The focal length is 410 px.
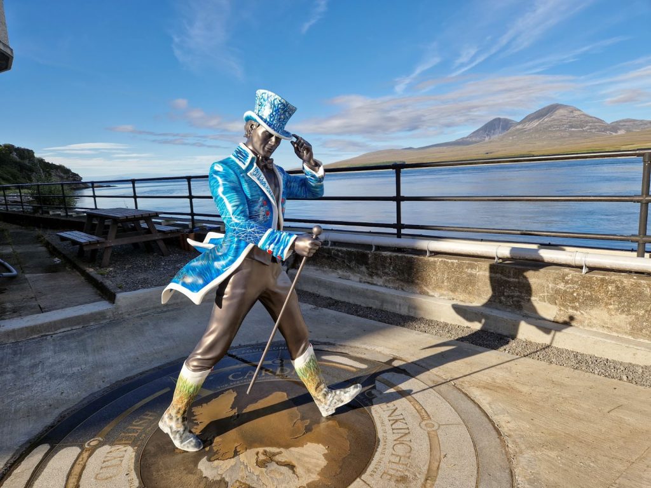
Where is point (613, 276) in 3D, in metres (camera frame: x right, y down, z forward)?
(2.15, 0.24, 3.10)

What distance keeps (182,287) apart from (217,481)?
3.08 ft

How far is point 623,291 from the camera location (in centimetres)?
304

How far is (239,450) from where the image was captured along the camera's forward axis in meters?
2.16

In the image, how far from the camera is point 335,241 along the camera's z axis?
16.3 feet

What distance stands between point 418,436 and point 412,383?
59 cm

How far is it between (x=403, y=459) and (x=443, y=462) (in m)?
0.19

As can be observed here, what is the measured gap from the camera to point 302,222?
5.56 metres

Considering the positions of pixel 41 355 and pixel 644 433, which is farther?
pixel 41 355

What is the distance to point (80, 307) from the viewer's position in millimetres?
4250

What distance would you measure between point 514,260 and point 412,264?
949mm

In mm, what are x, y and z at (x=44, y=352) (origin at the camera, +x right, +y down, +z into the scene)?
(-2374, 920, 3494)

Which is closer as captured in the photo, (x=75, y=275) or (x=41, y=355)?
(x=41, y=355)

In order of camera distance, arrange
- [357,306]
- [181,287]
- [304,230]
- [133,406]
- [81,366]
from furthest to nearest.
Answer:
[304,230], [357,306], [81,366], [133,406], [181,287]

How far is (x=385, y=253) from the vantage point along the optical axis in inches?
174

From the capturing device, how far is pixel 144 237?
6.61 m

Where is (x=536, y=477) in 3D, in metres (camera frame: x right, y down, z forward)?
(0.99, 1.10, 1.94)

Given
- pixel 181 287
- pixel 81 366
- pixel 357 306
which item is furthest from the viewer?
pixel 357 306

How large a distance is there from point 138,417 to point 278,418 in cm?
84

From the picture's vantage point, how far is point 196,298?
2.07 metres

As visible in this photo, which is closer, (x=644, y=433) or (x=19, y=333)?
(x=644, y=433)

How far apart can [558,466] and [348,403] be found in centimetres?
115

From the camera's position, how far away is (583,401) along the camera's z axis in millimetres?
2523
